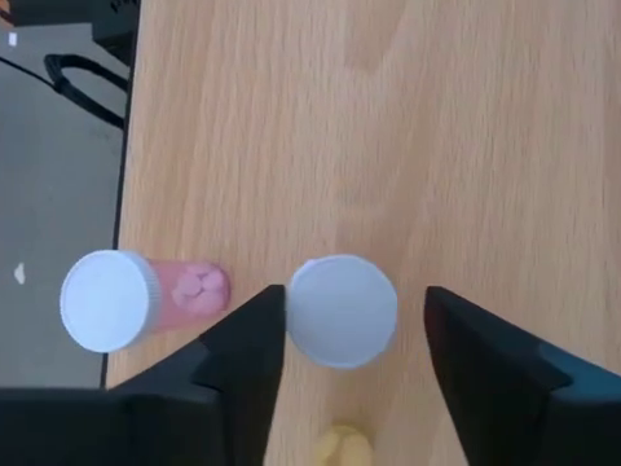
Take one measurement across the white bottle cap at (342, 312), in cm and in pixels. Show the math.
True span: about 2.7 cm
Endpoints: (342, 255), (342, 368)
Span in pixels = 368 - 255 = 113 px
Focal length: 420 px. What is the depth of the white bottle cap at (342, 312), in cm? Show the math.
Depth = focal length * true span / span in pixels = 420 * 2.7 / 113 = 10.0 cm
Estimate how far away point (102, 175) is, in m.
1.205
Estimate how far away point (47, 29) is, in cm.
129.6
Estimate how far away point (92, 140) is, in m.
1.221
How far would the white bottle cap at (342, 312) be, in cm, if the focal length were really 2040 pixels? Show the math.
Depth = focal length * true span / span in pixels = 2040 * 2.7 / 113 = 48.7 cm
